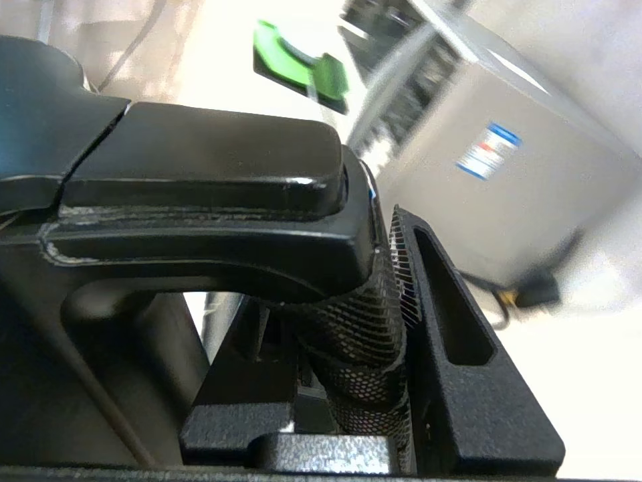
Question: Is the surface at (269,45) farther from the camera than the surface at (524,169), or is it the other way around?
Answer: The surface at (269,45).

Question: Estimate the camera's range to the surface at (568,163). Give it in inches.
Answer: ~21.7 in.

Question: whats closer to the camera the surface at (248,208) or the surface at (410,196)
Answer: The surface at (248,208).

